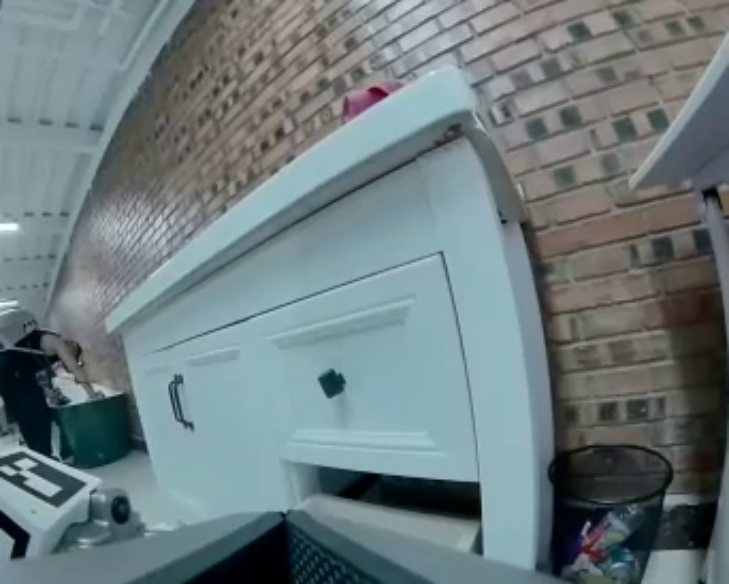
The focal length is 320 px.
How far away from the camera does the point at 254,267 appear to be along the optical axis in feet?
1.467

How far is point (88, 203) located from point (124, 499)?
11.377 ft

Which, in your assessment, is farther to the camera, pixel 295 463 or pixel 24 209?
pixel 24 209

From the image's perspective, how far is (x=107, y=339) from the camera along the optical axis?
2212mm

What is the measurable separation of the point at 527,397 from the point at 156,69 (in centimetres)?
238.6

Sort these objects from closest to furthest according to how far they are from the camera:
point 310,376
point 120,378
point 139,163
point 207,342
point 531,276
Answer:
point 310,376 → point 207,342 → point 531,276 → point 139,163 → point 120,378

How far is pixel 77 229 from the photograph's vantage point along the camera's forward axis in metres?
2.667

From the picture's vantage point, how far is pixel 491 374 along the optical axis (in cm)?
28.1

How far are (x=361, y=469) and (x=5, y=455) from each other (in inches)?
13.86

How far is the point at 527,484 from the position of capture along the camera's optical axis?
25.7 centimetres

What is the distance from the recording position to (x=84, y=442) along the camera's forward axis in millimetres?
1638

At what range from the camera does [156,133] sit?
1.559 m

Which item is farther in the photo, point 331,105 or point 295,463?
point 331,105

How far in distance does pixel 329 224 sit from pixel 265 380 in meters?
0.241

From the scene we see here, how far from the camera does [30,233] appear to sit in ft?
9.186

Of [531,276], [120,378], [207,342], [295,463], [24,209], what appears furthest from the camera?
[24,209]

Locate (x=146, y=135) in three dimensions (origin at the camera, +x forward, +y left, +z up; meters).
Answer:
(1.641, 1.261, 1.029)

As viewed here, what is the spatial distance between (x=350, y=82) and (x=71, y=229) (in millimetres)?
3885

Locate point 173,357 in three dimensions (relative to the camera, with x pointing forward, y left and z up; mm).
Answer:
(604, 409, -131)

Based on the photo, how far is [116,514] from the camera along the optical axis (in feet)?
0.390

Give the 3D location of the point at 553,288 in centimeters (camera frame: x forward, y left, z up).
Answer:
(68.0, -40.4, 1.7)

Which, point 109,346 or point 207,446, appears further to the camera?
point 109,346

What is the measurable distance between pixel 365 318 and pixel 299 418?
18.1 centimetres
